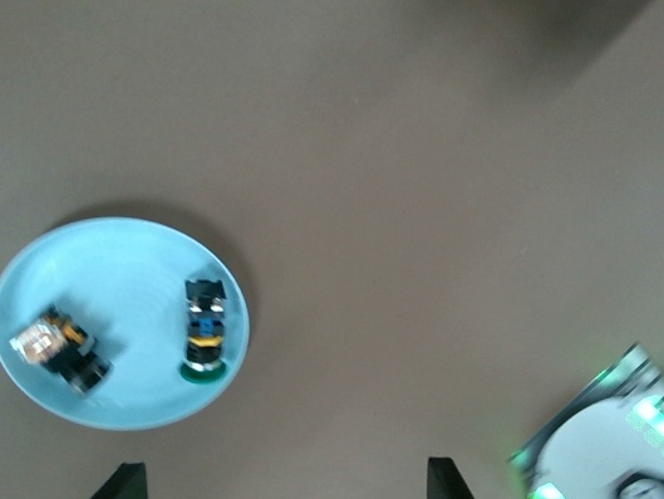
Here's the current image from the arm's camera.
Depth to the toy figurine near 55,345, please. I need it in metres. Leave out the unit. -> 0.354
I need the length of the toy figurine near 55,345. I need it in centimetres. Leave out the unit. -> 6.4
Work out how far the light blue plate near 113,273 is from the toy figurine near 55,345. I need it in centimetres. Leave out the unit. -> 6.6
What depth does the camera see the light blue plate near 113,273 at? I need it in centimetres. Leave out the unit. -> 36.9
